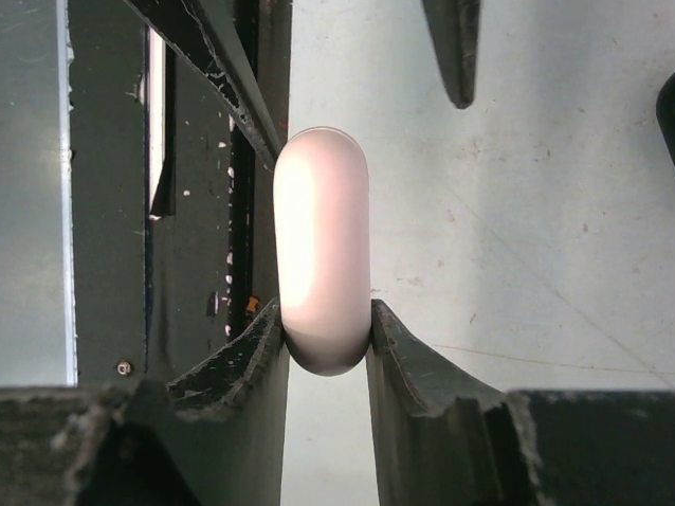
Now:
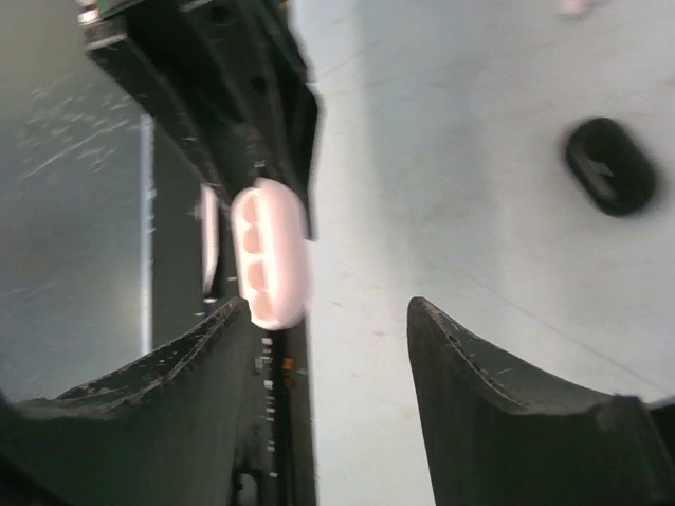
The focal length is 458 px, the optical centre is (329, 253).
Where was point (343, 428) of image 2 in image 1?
[314, 389]
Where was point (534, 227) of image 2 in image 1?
[594, 190]
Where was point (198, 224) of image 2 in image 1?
[143, 112]
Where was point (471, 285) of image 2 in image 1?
[497, 250]
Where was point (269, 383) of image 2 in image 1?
[227, 329]
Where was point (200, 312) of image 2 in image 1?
[143, 229]
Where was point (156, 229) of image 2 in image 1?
[74, 108]
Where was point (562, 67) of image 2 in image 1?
out of view
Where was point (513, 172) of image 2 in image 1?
[585, 111]
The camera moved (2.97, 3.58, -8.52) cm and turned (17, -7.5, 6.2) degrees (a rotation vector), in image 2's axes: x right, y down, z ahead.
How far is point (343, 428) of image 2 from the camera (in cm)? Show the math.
Match in image 1: (314, 389)
Lens distortion: small
Corrected for the turn = (314, 389) rotated by (-17, 7.5, -6.2) degrees = (402, 556)
Parallax in y = 556 - 428 = 128 px
Pixels from centre = 556 - 253 = 303 px
Depth = (focal length * move down - pixels from centre * move ahead) / parallax = (458 * 3.58 - 303 * (-8.52)) / 128 = (1639.64 - (-2581.56)) / 128 = 4221.2 / 128 = 33.0 cm
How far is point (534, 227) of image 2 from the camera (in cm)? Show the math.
Match in image 1: (594, 190)
Lens distortion: small
Corrected for the turn = (594, 190) rotated by (-17, 7.5, -6.2) degrees = (677, 293)
Parallax in x = 677 - 534 = 143 px
Pixels from centre = 677 - 329 = 348 px
Depth = (focal length * move right - pixels from centre * move ahead) / parallax = (458 * 2.97 - 348 * (-8.52)) / 143 = (1360.26 - (-2964.96)) / 143 = 4325.22 / 143 = 30.2 cm
